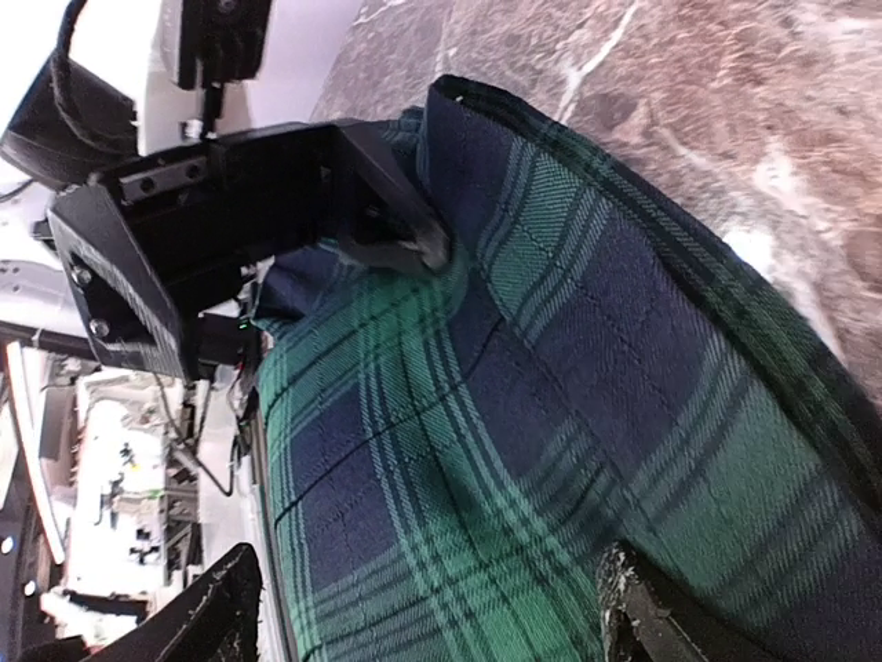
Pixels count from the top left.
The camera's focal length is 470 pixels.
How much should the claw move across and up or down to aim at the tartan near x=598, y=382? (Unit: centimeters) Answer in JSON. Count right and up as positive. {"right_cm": 4.1, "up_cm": 2.9}
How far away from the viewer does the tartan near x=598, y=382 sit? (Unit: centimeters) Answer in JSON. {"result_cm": 10.9}
